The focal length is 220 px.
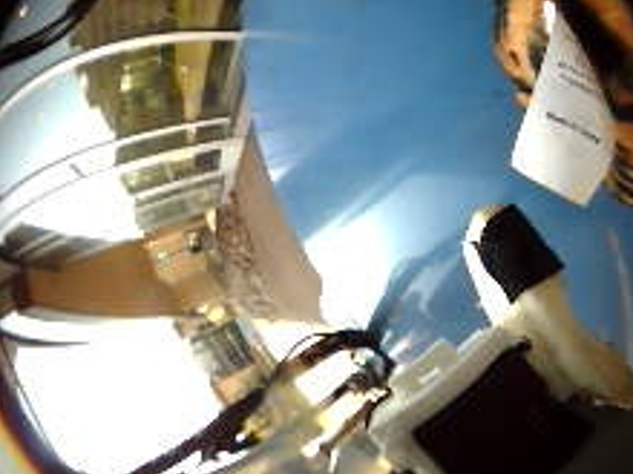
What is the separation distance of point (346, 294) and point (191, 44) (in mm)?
1990

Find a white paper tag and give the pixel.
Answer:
(565,116)

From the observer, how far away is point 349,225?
0.25 metres

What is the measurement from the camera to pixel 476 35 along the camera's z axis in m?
0.07

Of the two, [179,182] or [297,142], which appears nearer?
[297,142]

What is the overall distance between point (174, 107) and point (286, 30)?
2.26m

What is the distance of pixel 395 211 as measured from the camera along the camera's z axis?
0.18 m

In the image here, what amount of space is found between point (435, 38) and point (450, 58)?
0.061 ft

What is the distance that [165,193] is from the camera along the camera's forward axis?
3.12 m

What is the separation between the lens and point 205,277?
705.9 centimetres

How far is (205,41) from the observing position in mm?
1176

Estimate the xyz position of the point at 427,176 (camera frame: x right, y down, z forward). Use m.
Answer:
(0.080, -0.043, 0.141)

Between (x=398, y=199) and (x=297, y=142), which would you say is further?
(x=297, y=142)

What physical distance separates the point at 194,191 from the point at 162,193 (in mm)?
525

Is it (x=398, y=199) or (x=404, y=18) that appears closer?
(x=404, y=18)

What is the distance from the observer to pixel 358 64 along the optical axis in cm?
14.6

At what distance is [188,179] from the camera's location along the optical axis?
119.71 inches

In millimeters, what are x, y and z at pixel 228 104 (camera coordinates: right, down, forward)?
(-987, -1333, 1996)
